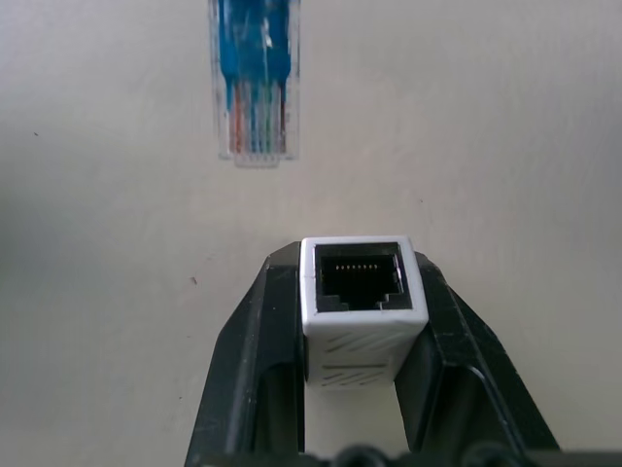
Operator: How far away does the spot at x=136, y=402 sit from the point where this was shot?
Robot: ~89 mm
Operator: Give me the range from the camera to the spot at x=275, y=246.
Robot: ~105 mm
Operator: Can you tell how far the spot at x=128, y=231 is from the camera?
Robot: ~105 mm
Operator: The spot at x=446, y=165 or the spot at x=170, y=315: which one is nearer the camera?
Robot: the spot at x=170, y=315
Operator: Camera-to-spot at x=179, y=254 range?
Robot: ~104 mm
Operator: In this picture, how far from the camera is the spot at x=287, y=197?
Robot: ~110 mm
